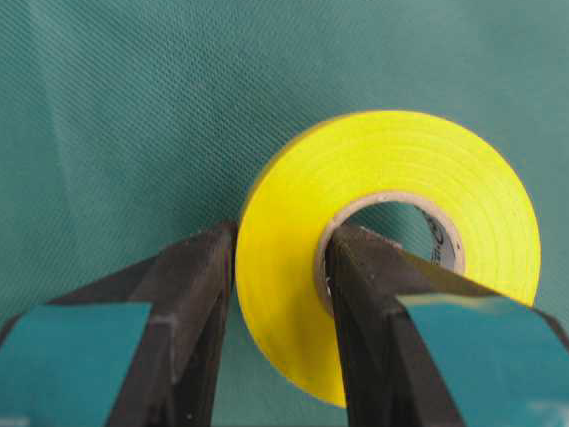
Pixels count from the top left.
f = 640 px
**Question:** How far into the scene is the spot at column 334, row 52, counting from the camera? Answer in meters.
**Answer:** 0.194 meters.

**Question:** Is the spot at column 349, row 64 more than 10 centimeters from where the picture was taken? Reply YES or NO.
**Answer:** YES.

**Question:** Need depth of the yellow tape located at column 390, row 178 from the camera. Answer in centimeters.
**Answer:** 14.5 centimeters.

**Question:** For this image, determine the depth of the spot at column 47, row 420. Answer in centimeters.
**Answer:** 7.0 centimeters.

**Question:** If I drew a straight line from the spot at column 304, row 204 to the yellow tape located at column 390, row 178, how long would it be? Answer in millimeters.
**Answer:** 20 millimeters.

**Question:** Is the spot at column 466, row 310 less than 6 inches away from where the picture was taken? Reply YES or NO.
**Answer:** YES.

